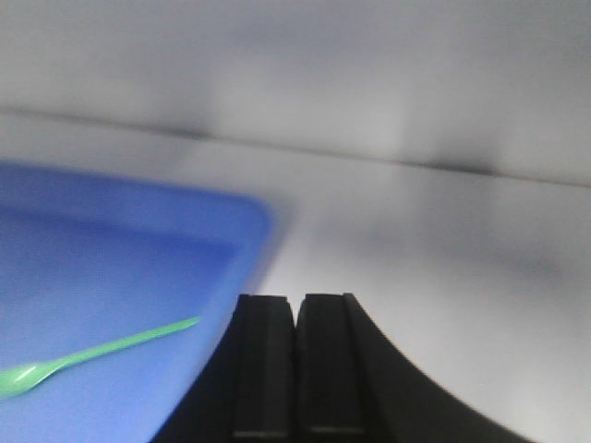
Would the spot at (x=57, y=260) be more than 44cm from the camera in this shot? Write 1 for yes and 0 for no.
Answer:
0
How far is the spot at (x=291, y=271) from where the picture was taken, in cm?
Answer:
It's 32.4cm away.
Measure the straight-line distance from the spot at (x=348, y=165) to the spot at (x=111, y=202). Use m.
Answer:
Roughly 0.216m.
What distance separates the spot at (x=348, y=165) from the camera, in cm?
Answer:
Estimated at 44.2cm.
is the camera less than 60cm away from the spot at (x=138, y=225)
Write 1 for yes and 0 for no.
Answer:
1
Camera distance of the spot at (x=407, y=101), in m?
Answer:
Roughly 0.407m.
